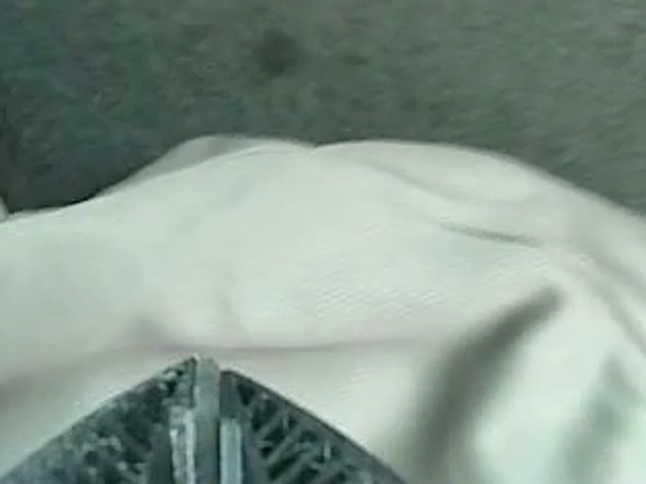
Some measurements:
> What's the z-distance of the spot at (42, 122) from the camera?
21.0 cm.
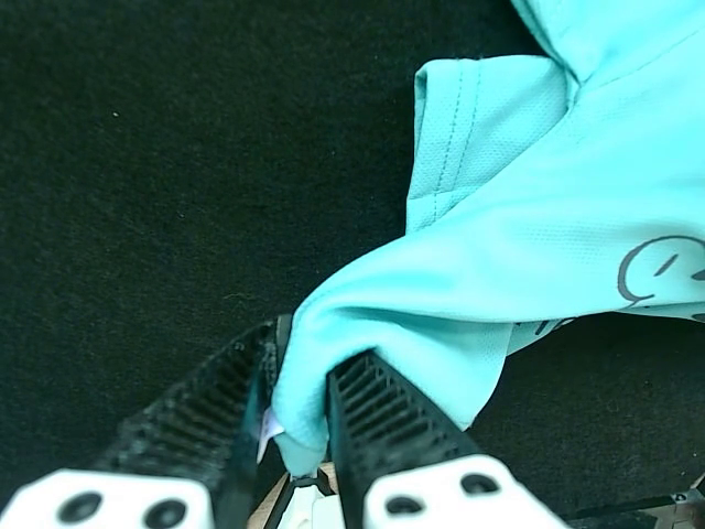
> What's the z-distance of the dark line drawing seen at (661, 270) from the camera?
14.8 cm.
